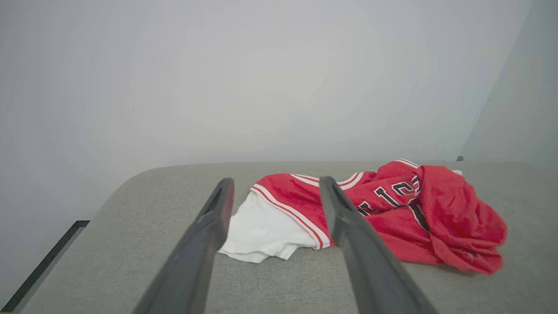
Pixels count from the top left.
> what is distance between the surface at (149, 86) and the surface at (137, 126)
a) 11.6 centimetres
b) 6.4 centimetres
a) 11.6 centimetres
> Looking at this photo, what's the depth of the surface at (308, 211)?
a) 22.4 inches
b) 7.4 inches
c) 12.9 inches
c) 12.9 inches
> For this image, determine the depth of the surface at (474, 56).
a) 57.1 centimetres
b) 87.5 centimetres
a) 57.1 centimetres
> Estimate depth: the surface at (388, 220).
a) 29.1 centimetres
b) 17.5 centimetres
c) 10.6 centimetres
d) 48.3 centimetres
a) 29.1 centimetres
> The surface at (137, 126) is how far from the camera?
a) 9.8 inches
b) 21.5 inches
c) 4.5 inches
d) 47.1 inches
b) 21.5 inches
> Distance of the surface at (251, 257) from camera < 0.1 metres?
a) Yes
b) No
b) No
